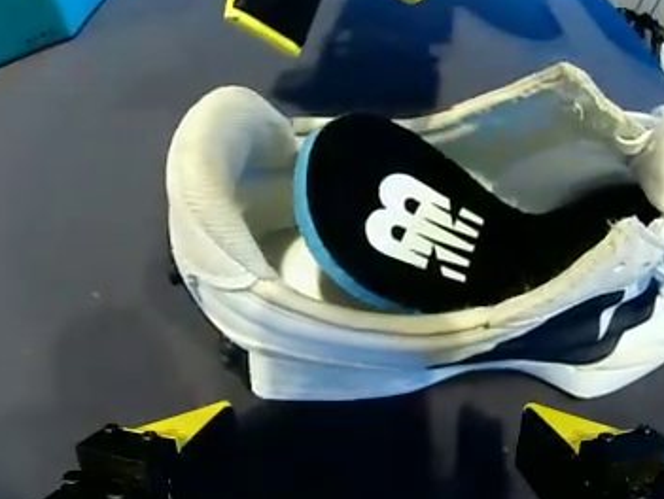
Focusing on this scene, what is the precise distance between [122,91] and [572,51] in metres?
0.39

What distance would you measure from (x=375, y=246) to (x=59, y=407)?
0.625 ft

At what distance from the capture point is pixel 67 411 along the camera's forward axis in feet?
0.54

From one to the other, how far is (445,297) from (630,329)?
0.09 meters

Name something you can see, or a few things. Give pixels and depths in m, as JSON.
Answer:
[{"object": "white logo", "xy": [411, 231], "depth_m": 0.113}]

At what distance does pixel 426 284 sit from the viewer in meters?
0.11

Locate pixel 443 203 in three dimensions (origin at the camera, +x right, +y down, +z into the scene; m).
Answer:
(0.035, -0.015, 0.124)

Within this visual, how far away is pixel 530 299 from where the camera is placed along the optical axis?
8.7 centimetres

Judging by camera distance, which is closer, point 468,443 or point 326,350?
point 326,350

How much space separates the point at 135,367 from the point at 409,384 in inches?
5.20

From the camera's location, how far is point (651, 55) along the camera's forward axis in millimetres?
303

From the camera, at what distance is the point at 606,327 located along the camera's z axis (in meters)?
0.12

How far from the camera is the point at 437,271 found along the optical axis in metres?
0.12

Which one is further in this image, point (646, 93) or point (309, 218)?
point (646, 93)

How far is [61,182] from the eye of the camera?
23.1 centimetres

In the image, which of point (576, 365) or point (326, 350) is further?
point (576, 365)

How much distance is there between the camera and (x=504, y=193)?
0.498 ft

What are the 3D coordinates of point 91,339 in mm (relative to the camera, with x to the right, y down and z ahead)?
(-130, 46, 183)
